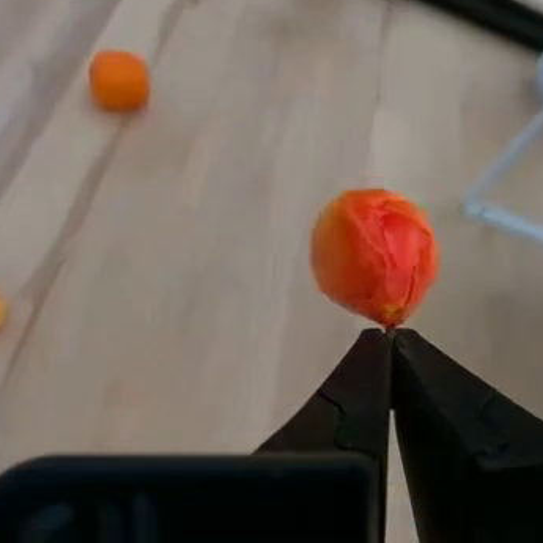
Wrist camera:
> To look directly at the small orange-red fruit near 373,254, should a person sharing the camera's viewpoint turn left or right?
Right
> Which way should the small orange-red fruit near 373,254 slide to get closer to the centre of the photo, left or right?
Left
